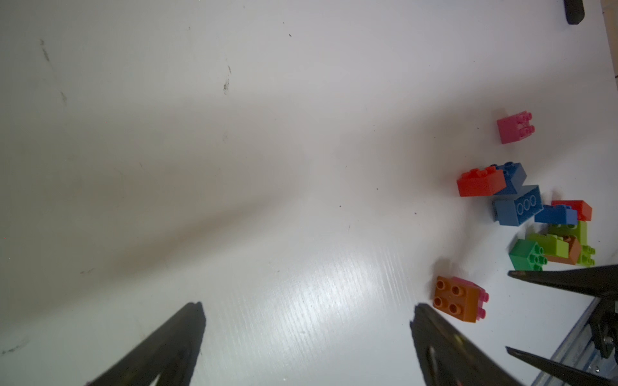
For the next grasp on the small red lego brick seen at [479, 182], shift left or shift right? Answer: Right, as far as I can tell.
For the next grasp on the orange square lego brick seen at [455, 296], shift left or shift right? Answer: Right, as far as I can tell.
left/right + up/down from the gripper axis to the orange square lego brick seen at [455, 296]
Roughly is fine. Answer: To center the orange square lego brick seen at [455, 296] on the tool axis, the gripper moves 0.15 meters to the right and 0.10 meters down.
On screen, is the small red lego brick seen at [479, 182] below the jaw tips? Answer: No.
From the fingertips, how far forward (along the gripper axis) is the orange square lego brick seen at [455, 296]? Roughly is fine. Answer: The orange square lego brick seen at [455, 296] is 0.09 meters ahead.
